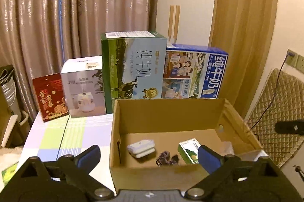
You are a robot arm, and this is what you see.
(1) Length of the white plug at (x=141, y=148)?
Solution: I make the white plug at (x=141, y=148) about 72 millimeters.
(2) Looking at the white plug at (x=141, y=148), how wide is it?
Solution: I'd say 43 millimeters.
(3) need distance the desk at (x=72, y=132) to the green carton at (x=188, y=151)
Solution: ~366 millimeters
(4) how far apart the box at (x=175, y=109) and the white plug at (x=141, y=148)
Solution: That's roughly 150 millimeters.
